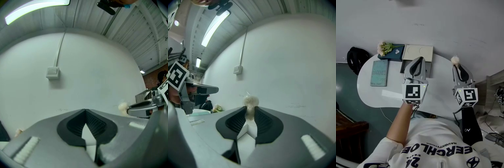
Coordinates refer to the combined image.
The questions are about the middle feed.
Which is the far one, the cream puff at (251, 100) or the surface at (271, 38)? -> The more distant is the surface at (271, 38).
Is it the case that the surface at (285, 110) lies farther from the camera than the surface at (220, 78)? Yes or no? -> No.
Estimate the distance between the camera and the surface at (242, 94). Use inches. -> That's 17.1 inches.
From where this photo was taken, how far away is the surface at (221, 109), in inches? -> I'd say 19.9 inches.
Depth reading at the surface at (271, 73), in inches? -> Depth: 13.0 inches.
